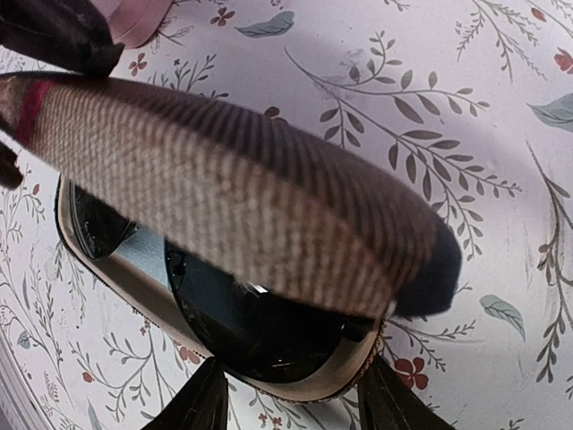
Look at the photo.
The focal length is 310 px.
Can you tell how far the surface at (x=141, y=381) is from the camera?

Close to 12.4 cm.

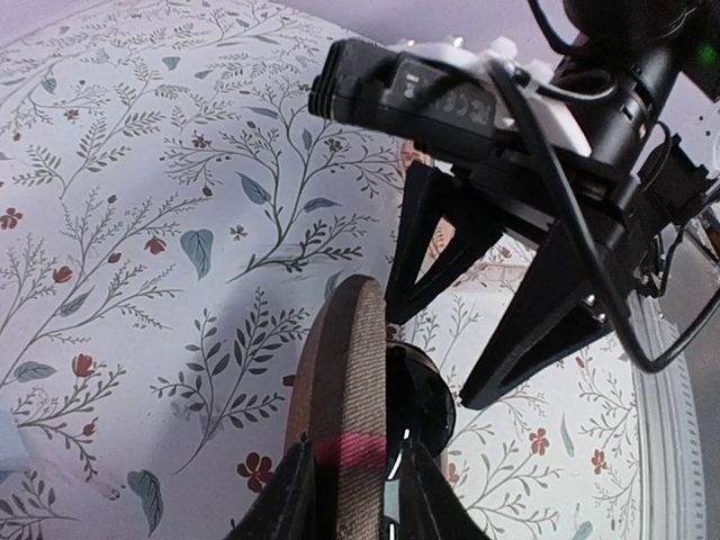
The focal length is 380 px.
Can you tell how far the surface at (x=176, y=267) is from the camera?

Close to 19.1 cm.

